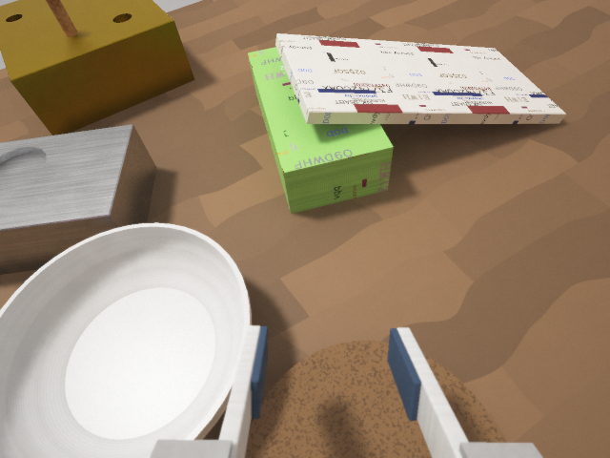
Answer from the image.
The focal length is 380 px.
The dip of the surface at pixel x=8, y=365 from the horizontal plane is 63°.
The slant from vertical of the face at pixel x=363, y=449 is 90°.
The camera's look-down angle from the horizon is 53°.
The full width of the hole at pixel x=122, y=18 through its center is 0.5 inches.
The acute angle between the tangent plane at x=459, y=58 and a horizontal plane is 15°.
